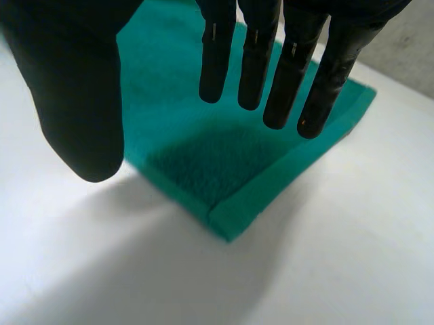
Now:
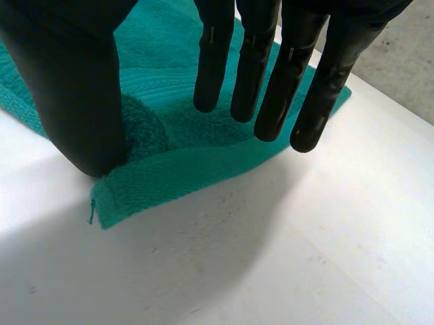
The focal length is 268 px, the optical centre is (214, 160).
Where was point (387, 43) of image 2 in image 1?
[406, 39]
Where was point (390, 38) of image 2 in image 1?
[409, 34]
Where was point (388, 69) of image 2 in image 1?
[409, 63]
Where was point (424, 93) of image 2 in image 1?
out of view
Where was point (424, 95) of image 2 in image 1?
out of view
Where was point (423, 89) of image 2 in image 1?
out of view
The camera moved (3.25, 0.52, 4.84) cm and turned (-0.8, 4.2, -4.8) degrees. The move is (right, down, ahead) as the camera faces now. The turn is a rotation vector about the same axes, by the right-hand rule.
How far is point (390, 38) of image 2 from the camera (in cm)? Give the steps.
Same point in image 1: (409, 34)
Lens distortion: small
Corrected for the turn = (409, 34) rotated by (0.8, -4.2, 4.8) degrees = (391, 51)
Shift in y = 51 - 38 = 13 px
Pixels from centre = 51 - 160 = -109 px
Depth = (focal length × move down - pixels from centre × move ahead) / shift = (268 × 0.52 - (-109) × 4.84) / 13 = (139.36 - (-527.56)) / 13 = 666.92 / 13 = 51.3 cm
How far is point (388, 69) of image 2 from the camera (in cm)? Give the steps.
Same point in image 1: (409, 63)
Lens distortion: small
Corrected for the turn = (409, 63) rotated by (0.8, -4.2, 4.8) degrees = (388, 79)
Shift in y = 79 - 69 = 10 px
Pixels from centre = 79 - 160 = -81 px
Depth = (focal length × move down - pixels from centre × move ahead) / shift = (268 × 0.52 - (-81) × 4.84) / 10 = (139.36 - (-392.04)) / 10 = 531.4 / 10 = 53.1 cm
